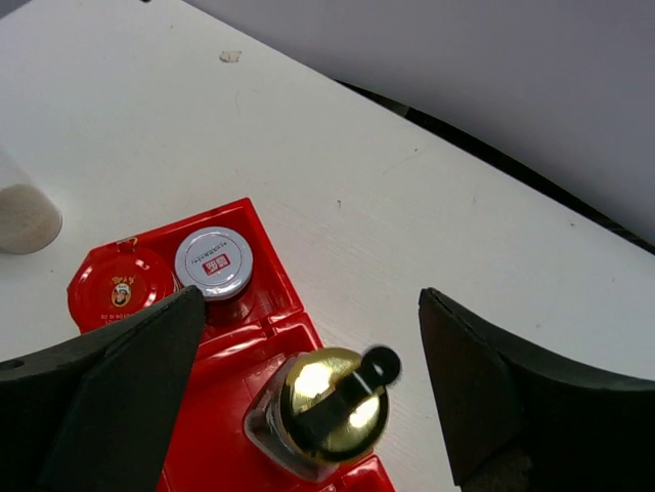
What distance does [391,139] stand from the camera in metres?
0.53

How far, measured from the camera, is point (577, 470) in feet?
0.20

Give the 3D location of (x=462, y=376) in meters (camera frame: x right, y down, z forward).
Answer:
(0.035, 0.032, 0.104)

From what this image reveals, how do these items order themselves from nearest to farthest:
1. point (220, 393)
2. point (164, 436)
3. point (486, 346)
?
point (486, 346) → point (164, 436) → point (220, 393)

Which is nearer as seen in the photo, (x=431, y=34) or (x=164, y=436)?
(x=164, y=436)

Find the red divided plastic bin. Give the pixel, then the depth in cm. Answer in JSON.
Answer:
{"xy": [230, 354], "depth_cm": 31.2}

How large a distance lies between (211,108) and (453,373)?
486 millimetres

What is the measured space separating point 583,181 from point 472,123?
0.16 metres

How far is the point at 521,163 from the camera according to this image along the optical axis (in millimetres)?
554

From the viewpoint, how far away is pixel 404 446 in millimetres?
375

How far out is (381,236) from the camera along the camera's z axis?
46.4 centimetres

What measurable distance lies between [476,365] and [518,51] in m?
0.45

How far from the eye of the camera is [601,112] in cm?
43.6

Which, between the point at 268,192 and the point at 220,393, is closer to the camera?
the point at 220,393

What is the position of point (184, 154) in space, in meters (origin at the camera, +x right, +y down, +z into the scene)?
(-0.169, -0.115, 0.471)

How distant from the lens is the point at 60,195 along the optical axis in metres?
0.43

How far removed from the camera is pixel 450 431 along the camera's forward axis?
0.371 feet

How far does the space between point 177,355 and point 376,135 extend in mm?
455
